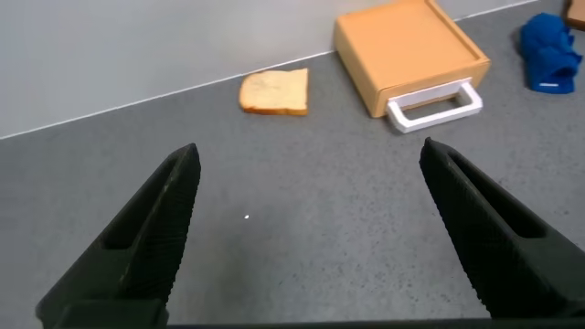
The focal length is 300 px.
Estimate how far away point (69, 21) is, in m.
0.474
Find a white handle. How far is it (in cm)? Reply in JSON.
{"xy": [460, 87], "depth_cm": 50.5}
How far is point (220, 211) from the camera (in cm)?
47.7
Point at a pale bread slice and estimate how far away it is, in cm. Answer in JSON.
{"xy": [272, 90], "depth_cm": 57.5}
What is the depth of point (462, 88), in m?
0.500
